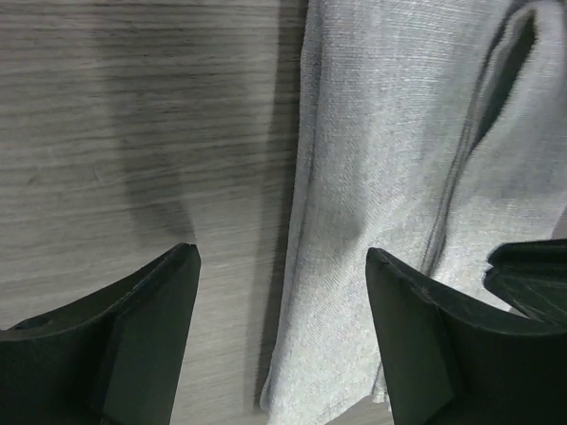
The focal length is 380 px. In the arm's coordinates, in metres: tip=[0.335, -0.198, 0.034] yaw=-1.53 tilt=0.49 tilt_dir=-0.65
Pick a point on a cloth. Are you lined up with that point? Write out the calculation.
Cloth: pixel (445, 130)
Spot straight below the gripper: (266, 227)
Offset right in the picture: about 0.078 m
Offset up in the picture: about 0.040 m
Picture right, in the arm's axes = (cos(yaw), sin(yaw)) = (cos(-1.53), sin(-1.53)) = (0.041, -0.999)
Picture up, in the arm's axes = (-sin(yaw), cos(yaw)) = (0.999, 0.041)
Move = offset right * picture right + offset up * picture up = 0.078 * (0.041, -0.999) + 0.040 * (0.999, 0.041) = (0.043, -0.076) m
Goal = tip + move = (0.335, -0.198) + (0.043, -0.076) = (0.378, -0.274) m
Distance to move = sqrt(0.043^2 + (-0.076)^2) = 0.087 m
Lined up (within 0.02 m)? 0.087 >= 0.02, so no
